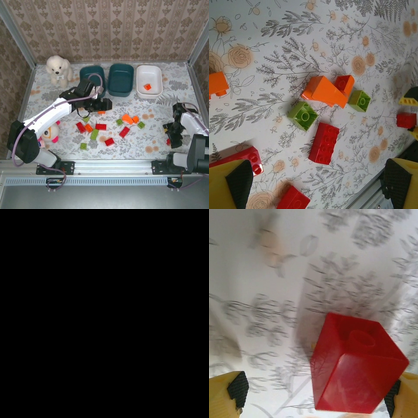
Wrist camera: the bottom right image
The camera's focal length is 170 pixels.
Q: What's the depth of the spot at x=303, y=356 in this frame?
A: Roughly 10.5 cm from the viewpoint.
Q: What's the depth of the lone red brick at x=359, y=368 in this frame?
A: Roughly 7.1 cm from the viewpoint.
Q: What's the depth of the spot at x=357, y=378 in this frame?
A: Roughly 7.4 cm from the viewpoint.
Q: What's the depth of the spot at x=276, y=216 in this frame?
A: Roughly 6.7 cm from the viewpoint.
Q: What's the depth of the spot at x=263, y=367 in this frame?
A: Roughly 10.7 cm from the viewpoint.
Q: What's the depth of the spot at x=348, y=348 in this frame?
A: Roughly 6.9 cm from the viewpoint.
